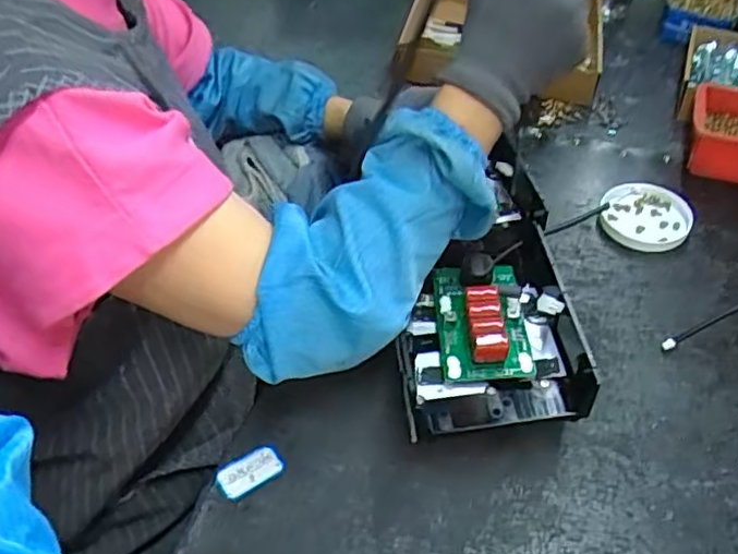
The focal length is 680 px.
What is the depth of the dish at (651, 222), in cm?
78.4
